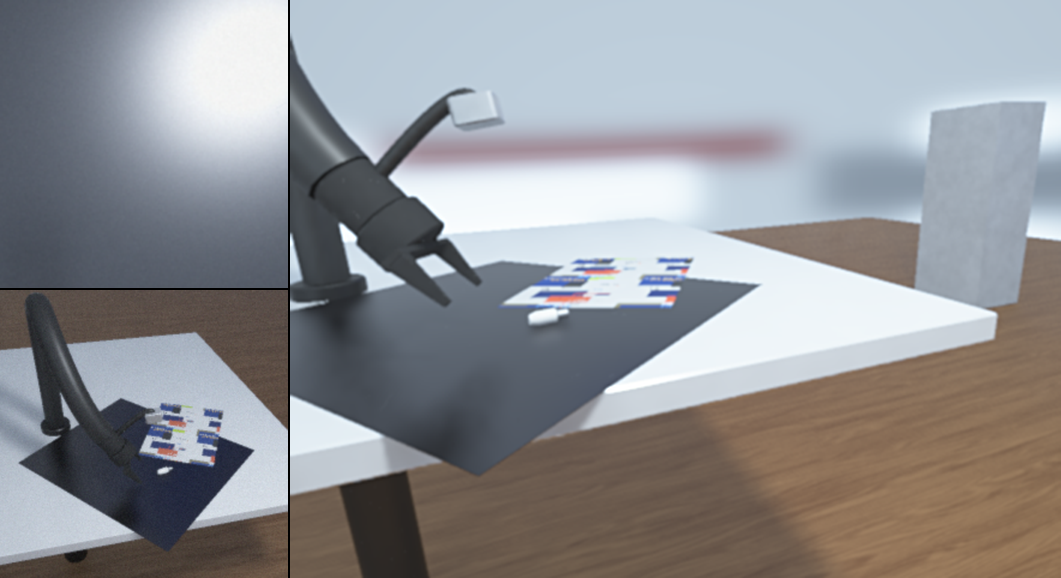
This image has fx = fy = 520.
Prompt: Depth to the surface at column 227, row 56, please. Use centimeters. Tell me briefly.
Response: 21.2cm or so.

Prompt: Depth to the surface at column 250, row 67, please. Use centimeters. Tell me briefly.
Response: 21.3cm or so.

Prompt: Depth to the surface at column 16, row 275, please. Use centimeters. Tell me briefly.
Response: 18.1cm or so.

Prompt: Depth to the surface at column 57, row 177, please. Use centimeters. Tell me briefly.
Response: 19.0cm or so.

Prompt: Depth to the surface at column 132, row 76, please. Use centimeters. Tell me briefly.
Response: 20.3cm or so.

